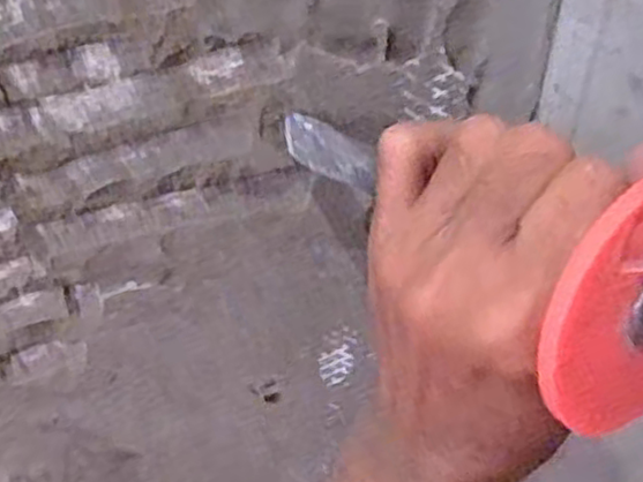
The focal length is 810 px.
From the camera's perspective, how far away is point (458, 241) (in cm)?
22.4

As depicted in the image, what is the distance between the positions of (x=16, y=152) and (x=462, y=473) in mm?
233

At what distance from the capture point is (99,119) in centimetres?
35.1

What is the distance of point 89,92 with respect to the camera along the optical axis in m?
0.34

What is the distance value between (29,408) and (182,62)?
21.7cm

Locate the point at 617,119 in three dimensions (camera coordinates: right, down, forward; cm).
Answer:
(12.3, -5.1, 33.6)

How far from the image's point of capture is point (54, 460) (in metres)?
0.46

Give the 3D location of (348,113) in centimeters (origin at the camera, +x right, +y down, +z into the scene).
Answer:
(1.1, -5.4, 34.2)

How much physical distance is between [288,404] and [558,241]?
0.860 feet

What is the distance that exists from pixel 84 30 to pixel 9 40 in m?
0.03

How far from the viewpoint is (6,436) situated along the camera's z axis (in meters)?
0.45

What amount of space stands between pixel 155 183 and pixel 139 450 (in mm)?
168

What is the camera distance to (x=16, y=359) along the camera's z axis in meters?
0.42

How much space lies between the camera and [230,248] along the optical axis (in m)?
0.39

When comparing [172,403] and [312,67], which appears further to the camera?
[172,403]

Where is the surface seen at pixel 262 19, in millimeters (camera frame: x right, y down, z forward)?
(-23, -88, 323)

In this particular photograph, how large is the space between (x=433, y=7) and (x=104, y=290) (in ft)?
0.67

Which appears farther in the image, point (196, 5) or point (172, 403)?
point (172, 403)

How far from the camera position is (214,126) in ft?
1.16

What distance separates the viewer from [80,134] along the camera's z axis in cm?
35.4

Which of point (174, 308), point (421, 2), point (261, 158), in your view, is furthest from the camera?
point (174, 308)

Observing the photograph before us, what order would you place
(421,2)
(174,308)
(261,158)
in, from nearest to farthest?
(421,2) → (261,158) → (174,308)

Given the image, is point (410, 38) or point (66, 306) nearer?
point (410, 38)
